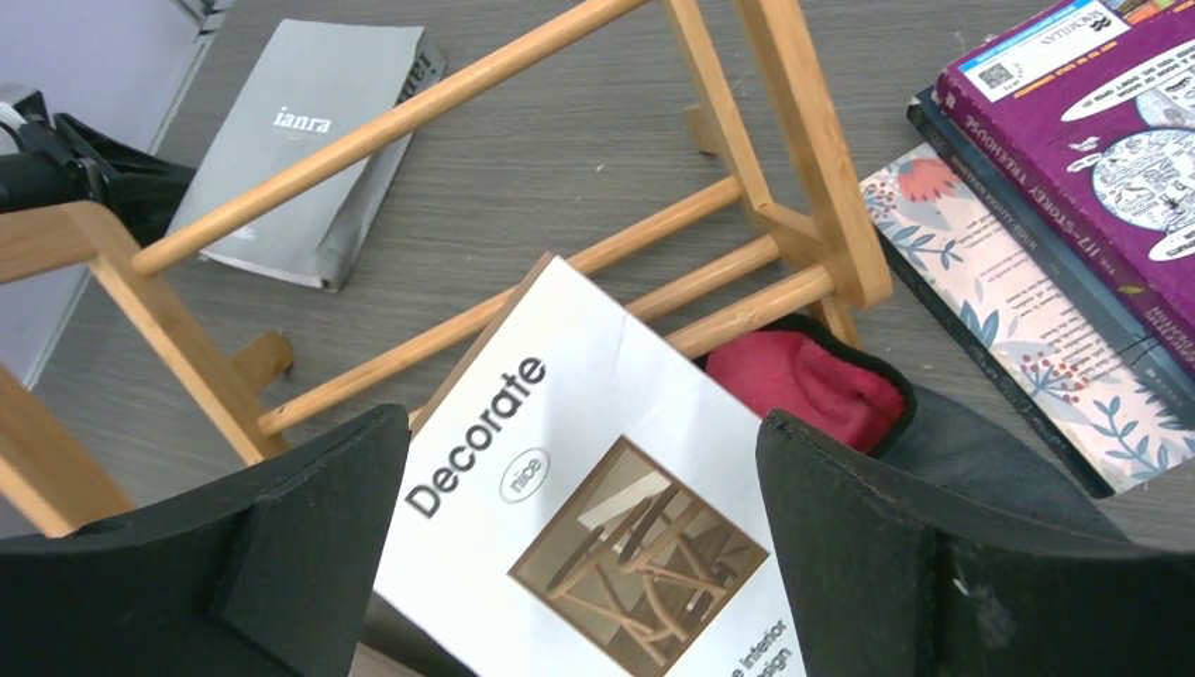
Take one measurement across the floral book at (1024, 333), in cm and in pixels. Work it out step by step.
Physical size ≈ 19.5 cm
Opposite edges: (877, 173), (1155, 476)
Size in the image = √((1155 − 877)² + (476 − 173)²) = 411 px
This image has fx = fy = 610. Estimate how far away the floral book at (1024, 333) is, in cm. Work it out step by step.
Depth = focal length × physical size / size in the image = 610 × 19.5 / 411 = 28.9 cm
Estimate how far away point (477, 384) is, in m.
0.241
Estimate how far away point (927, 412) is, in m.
0.306
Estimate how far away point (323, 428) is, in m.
0.424
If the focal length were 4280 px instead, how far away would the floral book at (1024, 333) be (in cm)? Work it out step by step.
Depth = focal length × physical size / size in the image = 4280 × 19.5 / 411 = 203.1 cm
